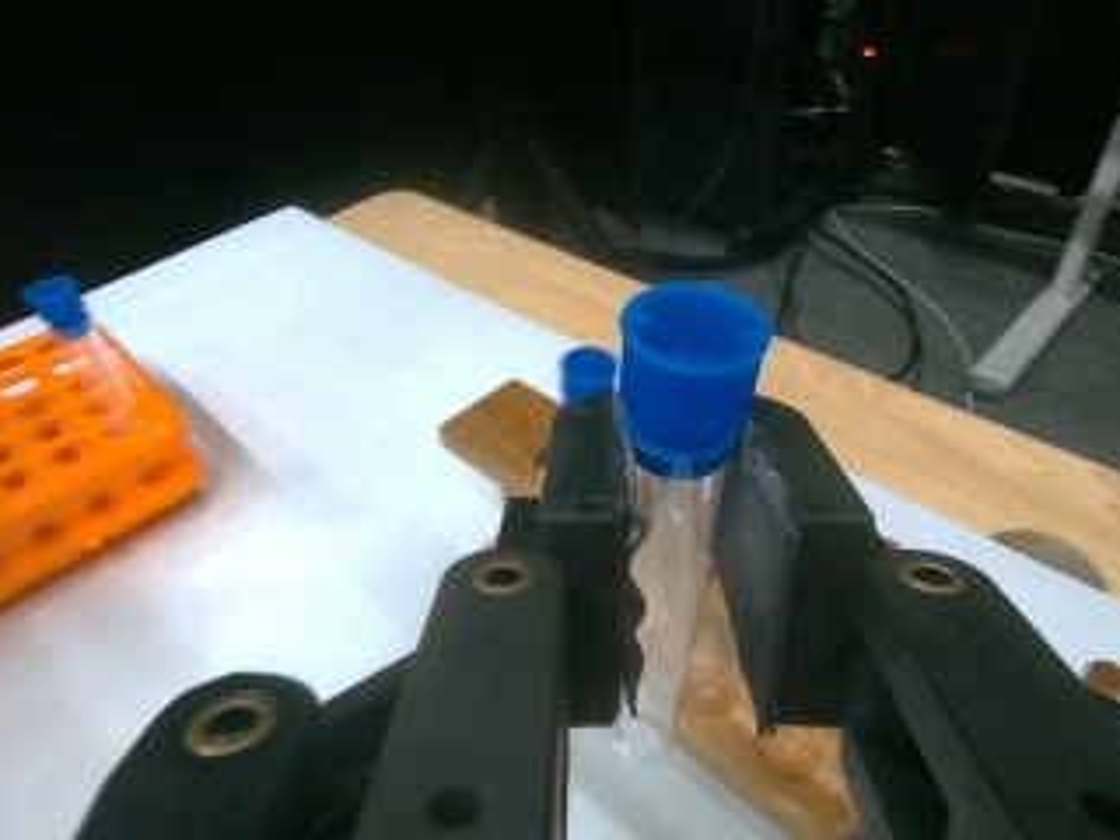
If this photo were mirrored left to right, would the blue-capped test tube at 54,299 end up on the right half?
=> Yes.
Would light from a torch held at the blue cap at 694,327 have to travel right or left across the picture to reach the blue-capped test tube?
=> Left.
